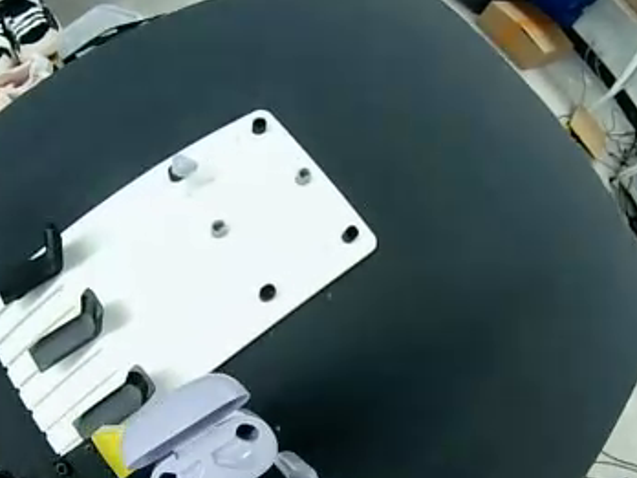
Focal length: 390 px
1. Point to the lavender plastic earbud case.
(205, 447)
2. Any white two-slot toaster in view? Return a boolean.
false
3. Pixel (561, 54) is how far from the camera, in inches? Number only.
72.1
